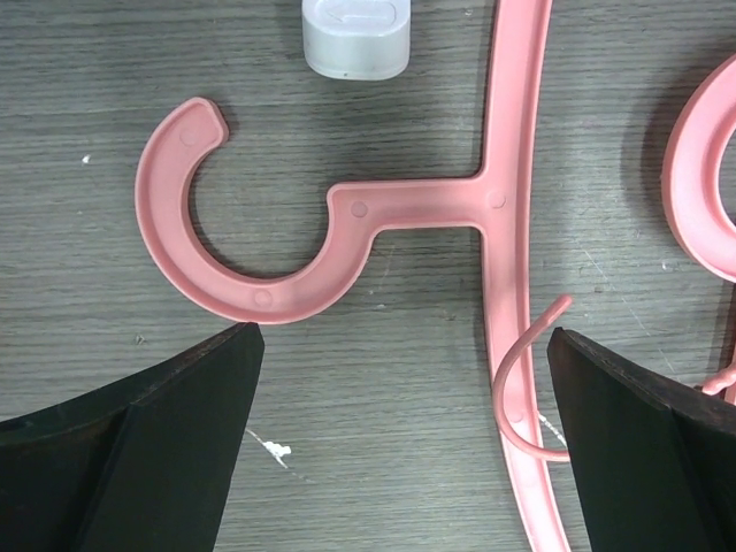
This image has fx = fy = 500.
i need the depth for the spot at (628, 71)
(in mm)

153 mm.

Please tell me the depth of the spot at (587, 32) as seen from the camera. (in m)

0.150 m.

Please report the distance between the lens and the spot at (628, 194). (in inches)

6.5 in.

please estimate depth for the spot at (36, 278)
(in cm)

18.6 cm.

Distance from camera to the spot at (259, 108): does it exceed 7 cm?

Yes.

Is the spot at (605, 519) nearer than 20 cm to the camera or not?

Yes.

